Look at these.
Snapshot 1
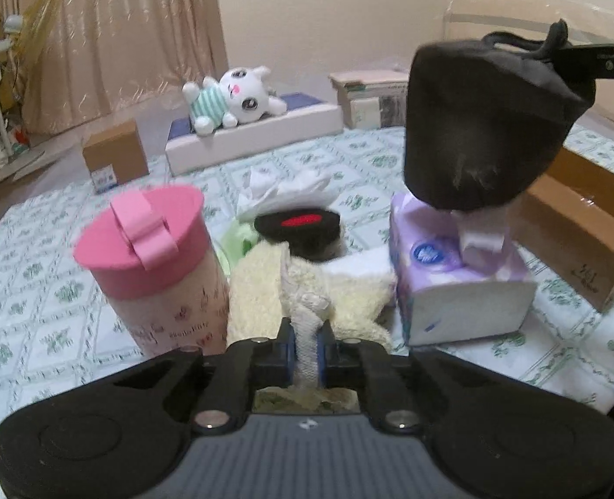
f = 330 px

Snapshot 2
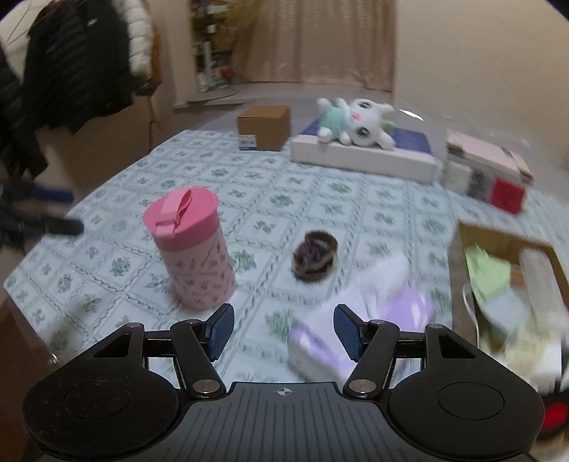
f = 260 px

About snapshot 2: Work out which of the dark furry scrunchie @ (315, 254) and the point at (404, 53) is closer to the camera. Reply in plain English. Between the dark furry scrunchie @ (315, 254) and the point at (404, 53), the one that comes first in depth is the dark furry scrunchie @ (315, 254).
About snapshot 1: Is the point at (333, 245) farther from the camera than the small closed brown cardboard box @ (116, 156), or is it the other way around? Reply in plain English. Seen from the camera, of the point at (333, 245) and the small closed brown cardboard box @ (116, 156) the further one is the small closed brown cardboard box @ (116, 156).
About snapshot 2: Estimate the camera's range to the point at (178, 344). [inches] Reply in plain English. The depth at the point at (178, 344) is 3.0 in.
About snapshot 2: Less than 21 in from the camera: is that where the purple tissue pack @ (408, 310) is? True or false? true
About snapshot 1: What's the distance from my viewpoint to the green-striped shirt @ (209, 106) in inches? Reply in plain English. The green-striped shirt @ (209, 106) appears at a camera distance of 21.7 in.
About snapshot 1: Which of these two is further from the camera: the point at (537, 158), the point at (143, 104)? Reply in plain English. In terms of distance to the camera, between the point at (537, 158) and the point at (143, 104) the larger belongs to the point at (143, 104).
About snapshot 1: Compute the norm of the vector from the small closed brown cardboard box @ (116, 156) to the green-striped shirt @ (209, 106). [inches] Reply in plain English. The small closed brown cardboard box @ (116, 156) and the green-striped shirt @ (209, 106) sit about 8.5 in from each other.
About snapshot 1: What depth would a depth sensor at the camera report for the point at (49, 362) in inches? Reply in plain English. From where the picture was taken, the point at (49, 362) is about 9.6 in away.
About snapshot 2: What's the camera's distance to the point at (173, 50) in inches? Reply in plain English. The point at (173, 50) has a depth from the camera of 53.9 in.
